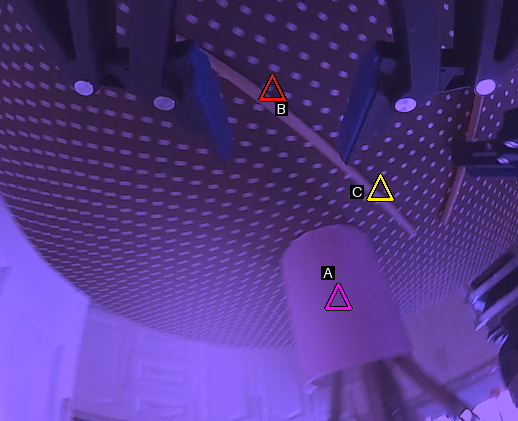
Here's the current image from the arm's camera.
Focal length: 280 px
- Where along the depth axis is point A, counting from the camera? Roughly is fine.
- Approximately 17 centimetres
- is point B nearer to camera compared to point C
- Yes
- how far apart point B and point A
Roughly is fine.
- Approximately 13 centimetres
